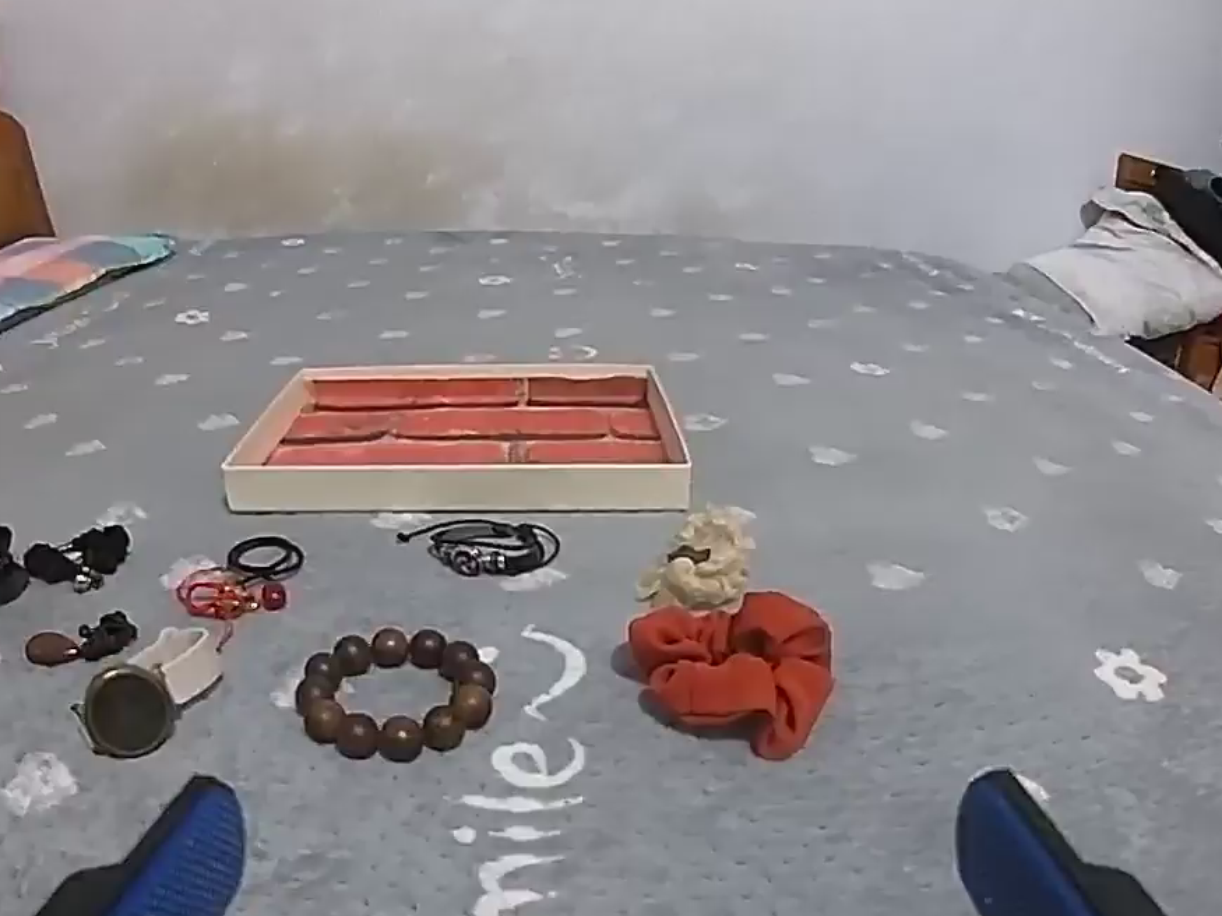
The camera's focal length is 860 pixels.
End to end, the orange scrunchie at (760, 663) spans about 9.8 cm.
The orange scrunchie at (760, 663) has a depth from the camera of 37.0 cm.
